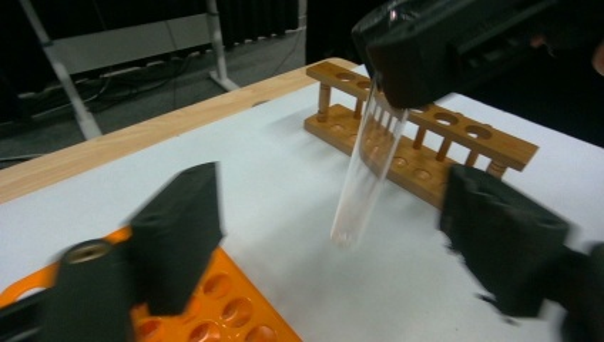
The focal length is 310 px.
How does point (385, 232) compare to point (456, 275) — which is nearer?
point (456, 275)

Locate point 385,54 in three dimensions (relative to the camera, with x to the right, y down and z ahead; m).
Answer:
(0.022, -0.031, 0.083)

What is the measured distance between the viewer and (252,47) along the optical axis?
233.9 centimetres

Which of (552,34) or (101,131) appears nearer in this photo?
(552,34)

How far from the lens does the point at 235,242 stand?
0.914ft

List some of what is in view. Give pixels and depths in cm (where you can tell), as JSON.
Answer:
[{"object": "white table sheet", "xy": [285, 198], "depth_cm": 32.1}, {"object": "brown wooden test tube rack", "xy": [420, 134]}]

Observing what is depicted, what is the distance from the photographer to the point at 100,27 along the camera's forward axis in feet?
5.181

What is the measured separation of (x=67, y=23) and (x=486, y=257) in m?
1.963

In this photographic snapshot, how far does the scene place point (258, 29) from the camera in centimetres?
237.3

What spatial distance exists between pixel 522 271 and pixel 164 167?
35.2 cm

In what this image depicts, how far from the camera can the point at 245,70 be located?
2.036 meters

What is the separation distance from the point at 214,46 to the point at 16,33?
94.4 cm

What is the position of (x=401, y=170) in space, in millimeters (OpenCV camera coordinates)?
(108, -2, 337)

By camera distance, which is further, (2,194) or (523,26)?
(2,194)

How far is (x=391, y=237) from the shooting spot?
28.7 cm

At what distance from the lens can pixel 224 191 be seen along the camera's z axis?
0.326 meters

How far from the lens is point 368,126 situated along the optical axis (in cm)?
10.1

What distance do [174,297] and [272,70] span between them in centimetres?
211.0
